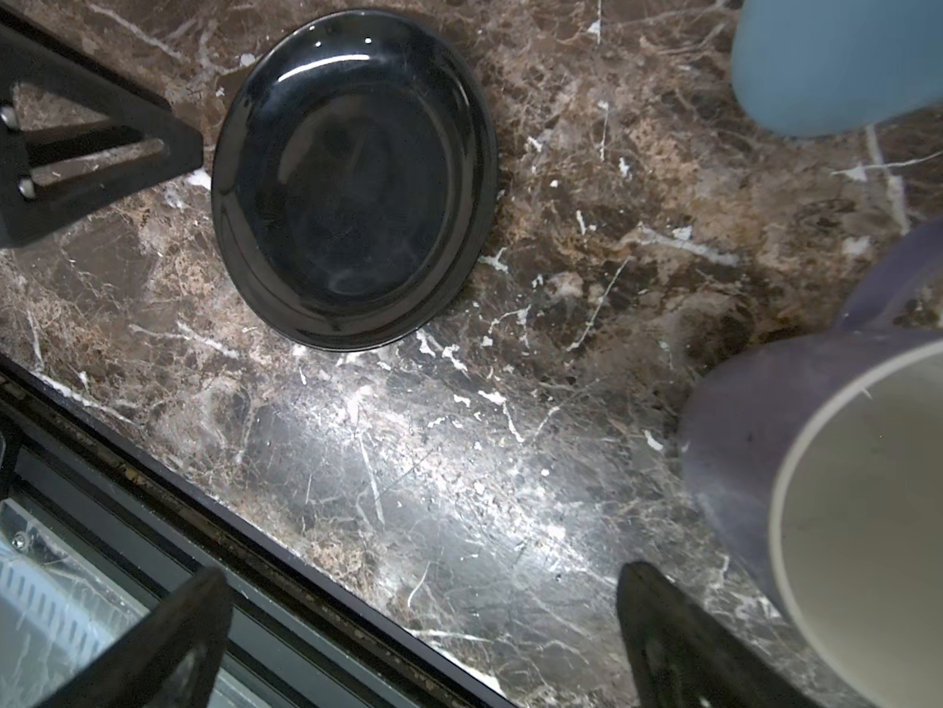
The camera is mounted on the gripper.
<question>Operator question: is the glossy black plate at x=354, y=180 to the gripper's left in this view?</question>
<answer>yes</answer>
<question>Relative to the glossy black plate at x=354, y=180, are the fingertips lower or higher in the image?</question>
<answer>lower</answer>
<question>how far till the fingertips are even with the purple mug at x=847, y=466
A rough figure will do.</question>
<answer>63mm</answer>
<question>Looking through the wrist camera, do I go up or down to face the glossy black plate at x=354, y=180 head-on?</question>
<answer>up</answer>
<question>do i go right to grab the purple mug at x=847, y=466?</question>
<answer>yes</answer>
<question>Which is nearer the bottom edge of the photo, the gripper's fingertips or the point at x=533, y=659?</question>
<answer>the point at x=533, y=659</answer>
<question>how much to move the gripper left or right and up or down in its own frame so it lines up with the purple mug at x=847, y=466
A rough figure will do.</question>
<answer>172mm to the right and 23mm down</answer>
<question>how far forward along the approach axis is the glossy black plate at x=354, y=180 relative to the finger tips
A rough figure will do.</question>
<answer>162mm</answer>
